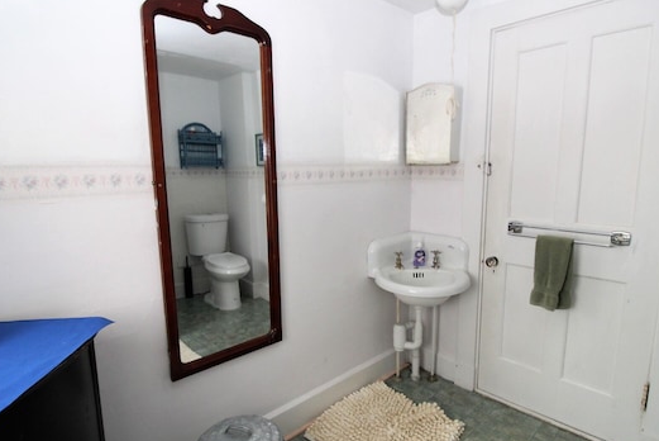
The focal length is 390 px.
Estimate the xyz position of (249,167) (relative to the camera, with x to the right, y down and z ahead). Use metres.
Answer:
(-0.35, -0.23, 1.71)

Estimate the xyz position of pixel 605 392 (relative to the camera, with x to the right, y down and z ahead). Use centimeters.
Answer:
(132, 82, 182)

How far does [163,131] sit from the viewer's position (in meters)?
1.40

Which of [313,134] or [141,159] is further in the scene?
[313,134]

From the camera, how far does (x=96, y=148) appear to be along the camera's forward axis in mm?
1271

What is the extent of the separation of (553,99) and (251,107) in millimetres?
1415

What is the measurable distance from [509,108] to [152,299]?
6.19 feet

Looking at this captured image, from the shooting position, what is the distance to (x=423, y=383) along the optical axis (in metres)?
2.38

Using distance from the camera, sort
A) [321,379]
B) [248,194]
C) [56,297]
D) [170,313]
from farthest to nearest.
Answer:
[321,379] → [248,194] → [170,313] → [56,297]

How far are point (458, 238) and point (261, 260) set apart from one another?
1176 mm

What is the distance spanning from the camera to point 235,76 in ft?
5.36

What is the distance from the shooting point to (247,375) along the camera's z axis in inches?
68.4

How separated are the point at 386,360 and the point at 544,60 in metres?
1.88

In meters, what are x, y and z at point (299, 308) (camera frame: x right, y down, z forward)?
(-0.15, 0.45, 1.94)

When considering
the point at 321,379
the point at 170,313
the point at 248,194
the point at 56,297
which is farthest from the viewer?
the point at 321,379

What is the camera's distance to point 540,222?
76.9 inches

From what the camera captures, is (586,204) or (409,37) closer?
(586,204)

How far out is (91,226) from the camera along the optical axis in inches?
50.0

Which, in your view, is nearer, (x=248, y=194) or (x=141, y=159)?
(x=141, y=159)

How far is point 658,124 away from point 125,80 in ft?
6.71

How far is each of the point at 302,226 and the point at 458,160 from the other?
98cm

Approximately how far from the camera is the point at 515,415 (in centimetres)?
206

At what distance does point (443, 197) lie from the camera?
234cm
